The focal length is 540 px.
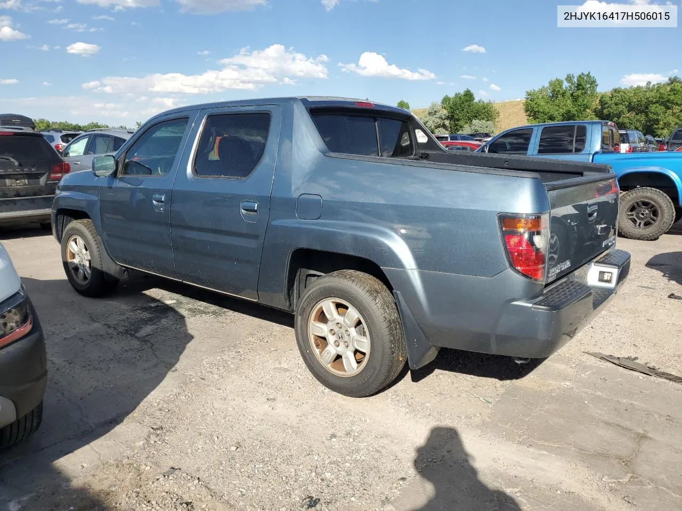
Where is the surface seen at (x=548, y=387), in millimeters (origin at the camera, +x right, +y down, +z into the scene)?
(1395, 887, 3650)

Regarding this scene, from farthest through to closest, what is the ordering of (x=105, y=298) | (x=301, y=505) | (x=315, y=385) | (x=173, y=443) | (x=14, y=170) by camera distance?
1. (x=14, y=170)
2. (x=105, y=298)
3. (x=315, y=385)
4. (x=173, y=443)
5. (x=301, y=505)

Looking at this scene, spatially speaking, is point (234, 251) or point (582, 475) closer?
point (582, 475)

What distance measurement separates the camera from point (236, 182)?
12.7 feet

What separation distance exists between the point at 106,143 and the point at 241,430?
979 cm

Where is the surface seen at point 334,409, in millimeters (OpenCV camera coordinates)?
(-41, 955, 3375)

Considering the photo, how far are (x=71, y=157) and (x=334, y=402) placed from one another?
33.6ft

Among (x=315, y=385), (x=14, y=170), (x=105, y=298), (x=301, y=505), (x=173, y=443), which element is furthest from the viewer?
(x=14, y=170)

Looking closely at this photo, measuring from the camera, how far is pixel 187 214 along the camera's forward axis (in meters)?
4.16

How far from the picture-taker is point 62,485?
262 centimetres

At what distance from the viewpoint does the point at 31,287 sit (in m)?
5.95

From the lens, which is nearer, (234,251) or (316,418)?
(316,418)

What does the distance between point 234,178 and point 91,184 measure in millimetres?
2098

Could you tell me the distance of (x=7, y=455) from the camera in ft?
9.40

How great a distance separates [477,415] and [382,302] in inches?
35.6

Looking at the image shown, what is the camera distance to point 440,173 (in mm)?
2936

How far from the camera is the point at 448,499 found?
99.3 inches

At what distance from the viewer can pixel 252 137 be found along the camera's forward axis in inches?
154

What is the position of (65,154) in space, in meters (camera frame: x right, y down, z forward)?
(-6.05, -2.23, 11.91)

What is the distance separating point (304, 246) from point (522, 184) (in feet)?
4.54

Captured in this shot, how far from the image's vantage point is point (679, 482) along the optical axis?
2.63m

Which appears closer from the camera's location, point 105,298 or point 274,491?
point 274,491

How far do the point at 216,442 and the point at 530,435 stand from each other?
5.76ft
